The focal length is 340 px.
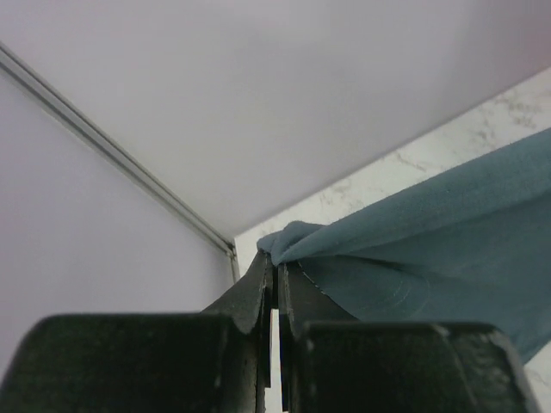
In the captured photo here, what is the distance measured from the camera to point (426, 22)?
644 mm

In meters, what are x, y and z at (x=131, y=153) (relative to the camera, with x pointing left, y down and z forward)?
(0.318, -0.115, 0.715)

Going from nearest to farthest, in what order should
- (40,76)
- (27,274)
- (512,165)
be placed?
(512,165) < (27,274) < (40,76)

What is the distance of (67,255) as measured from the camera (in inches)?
19.14

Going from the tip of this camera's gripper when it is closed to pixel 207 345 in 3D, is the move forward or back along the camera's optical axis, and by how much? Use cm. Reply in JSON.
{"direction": "back", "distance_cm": 11.7}

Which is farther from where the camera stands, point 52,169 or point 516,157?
point 52,169

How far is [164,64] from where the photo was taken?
60.5 cm

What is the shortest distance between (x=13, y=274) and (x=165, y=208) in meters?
0.400

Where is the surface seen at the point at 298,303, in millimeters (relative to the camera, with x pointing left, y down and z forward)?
(-4, 23, 81)

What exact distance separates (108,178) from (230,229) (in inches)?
14.16

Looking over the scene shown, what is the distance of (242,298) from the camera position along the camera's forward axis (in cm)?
8.5

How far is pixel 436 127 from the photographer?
82.5 cm

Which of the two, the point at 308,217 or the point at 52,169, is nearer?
the point at 52,169

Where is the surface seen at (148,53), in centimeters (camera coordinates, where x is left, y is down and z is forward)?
(23.2, -27.1, 58.8)

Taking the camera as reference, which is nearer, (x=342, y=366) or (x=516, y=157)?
(x=342, y=366)

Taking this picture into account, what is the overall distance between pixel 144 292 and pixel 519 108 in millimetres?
874

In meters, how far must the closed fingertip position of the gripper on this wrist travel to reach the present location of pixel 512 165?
0.102

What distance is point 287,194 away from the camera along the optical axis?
2.907 feet

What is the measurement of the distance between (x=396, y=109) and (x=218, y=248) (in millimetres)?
580

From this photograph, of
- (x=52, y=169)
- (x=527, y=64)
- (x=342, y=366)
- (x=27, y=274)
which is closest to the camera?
(x=342, y=366)

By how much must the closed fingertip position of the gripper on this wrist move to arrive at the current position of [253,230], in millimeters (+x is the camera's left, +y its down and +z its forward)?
(72, 42, 771)

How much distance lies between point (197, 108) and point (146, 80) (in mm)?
105

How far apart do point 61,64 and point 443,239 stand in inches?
26.09

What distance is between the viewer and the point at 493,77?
2.491 ft

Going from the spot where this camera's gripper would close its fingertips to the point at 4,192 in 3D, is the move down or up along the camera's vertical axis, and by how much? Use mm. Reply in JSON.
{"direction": "up", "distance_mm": 39}

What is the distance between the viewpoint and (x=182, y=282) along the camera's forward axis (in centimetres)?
71.2

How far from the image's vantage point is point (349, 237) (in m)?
0.135
